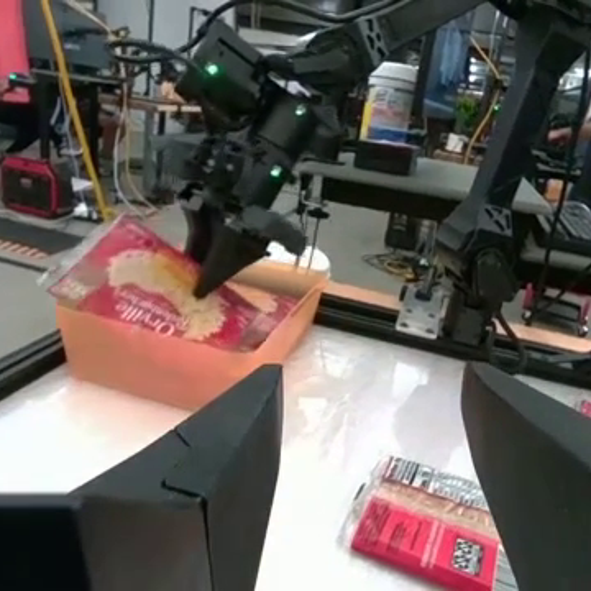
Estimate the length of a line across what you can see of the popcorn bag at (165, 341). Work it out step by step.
Real size ≈ 13.2 cm
Edge pixels: (149, 398), (190, 259)
Size in the image = √((190 − 149)² + (398 − 259)²) = 145 px
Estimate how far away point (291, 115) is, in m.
0.486
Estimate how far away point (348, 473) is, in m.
0.406
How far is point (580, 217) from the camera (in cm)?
115.0
